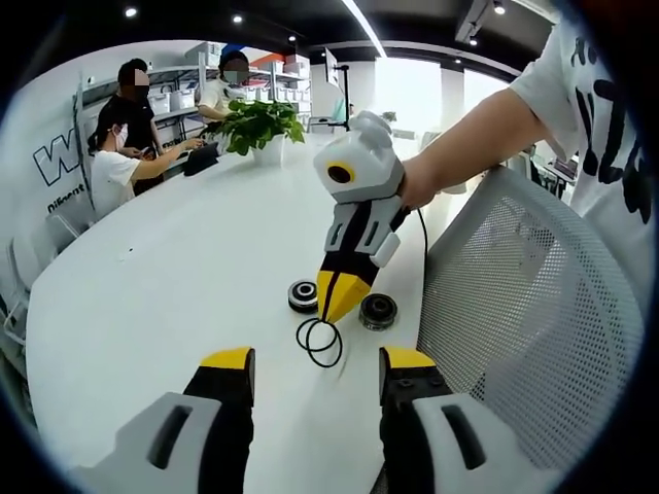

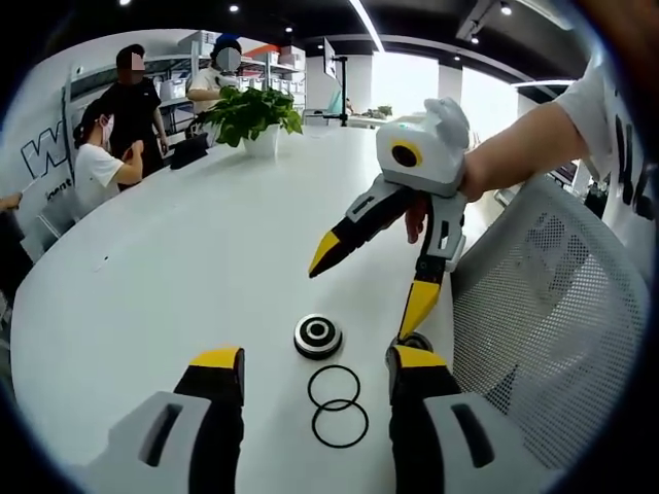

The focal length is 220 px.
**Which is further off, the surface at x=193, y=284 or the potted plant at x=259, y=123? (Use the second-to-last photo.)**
The potted plant at x=259, y=123

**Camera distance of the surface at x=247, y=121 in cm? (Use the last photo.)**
61.7 centimetres

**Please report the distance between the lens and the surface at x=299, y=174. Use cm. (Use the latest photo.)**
58.0 centimetres

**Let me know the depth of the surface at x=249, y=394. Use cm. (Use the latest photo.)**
15.1 centimetres

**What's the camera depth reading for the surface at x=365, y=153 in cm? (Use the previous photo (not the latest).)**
17.6 centimetres

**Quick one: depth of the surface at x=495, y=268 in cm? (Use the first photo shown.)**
19.0 centimetres

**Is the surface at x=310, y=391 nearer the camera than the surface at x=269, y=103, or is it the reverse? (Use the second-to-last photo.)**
The surface at x=310, y=391

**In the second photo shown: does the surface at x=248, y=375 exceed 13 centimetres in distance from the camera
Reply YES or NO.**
YES

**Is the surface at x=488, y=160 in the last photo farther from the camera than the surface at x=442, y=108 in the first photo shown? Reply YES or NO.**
NO

